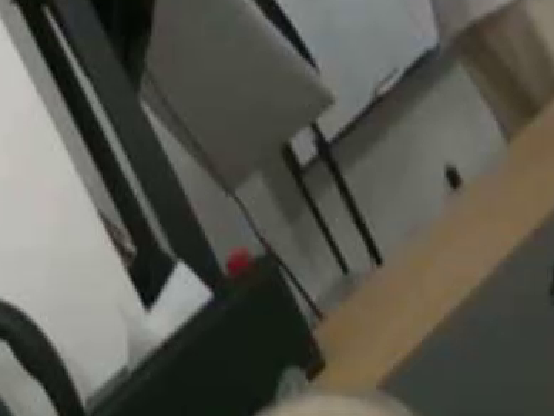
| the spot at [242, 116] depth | 203.3 cm. |
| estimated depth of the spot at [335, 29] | 291.4 cm. |
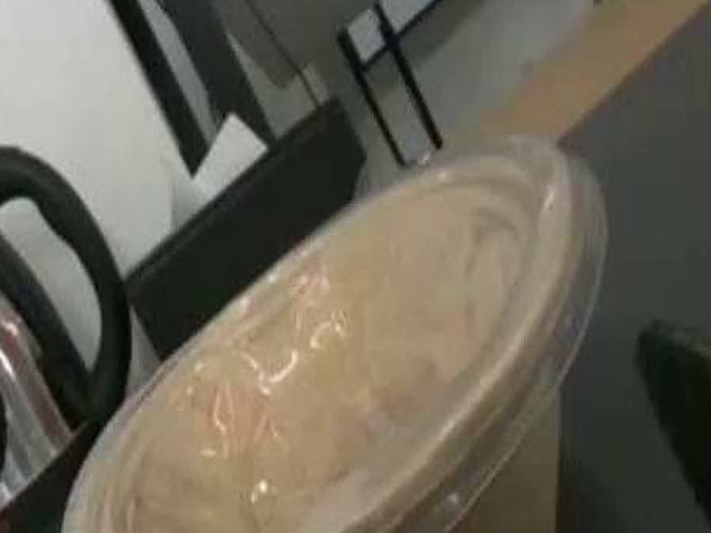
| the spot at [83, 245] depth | 58.2 cm. |
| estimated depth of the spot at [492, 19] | 303.5 cm. |
